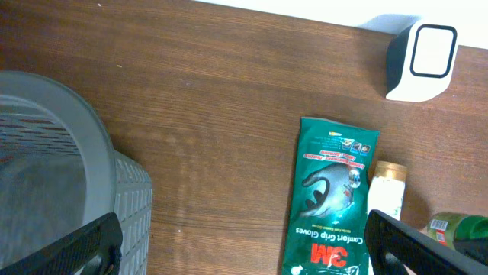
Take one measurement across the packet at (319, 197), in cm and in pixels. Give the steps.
True span ~ 12.7 cm
Endpoints: (292, 195), (366, 201)
Span in pixels = sqrt((366 - 292)**2 + (201 - 195)**2) = 74 px
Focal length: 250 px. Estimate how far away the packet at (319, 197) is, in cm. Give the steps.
Distance from the camera = focal length * true span / span in pixels = 250 * 12.7 / 74 = 42.9 cm
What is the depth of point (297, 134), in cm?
45.6
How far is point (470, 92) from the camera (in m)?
0.499
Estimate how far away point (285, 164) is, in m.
0.446
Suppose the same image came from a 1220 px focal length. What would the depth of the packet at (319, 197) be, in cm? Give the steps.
Distance from the camera = focal length * true span / span in pixels = 1220 * 12.7 / 74 = 209.4 cm
